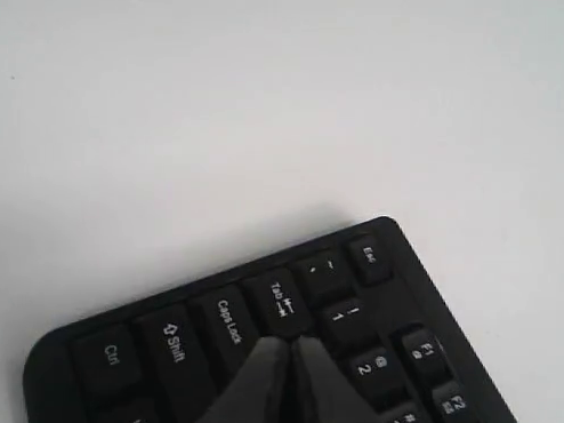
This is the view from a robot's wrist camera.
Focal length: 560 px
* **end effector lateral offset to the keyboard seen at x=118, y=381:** Left: 2.0 inches.
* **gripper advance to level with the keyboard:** 1.8 inches.
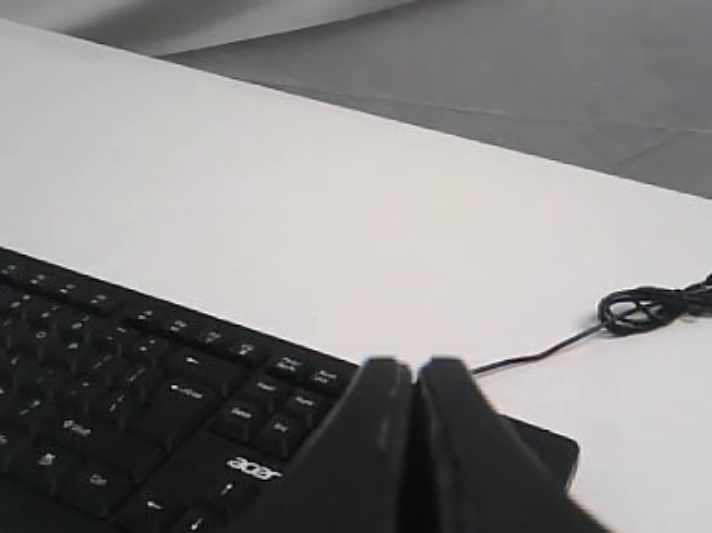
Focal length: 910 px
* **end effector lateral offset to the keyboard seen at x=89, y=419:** Left: 5.1 inches.
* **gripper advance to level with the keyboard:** 9.0 inches.
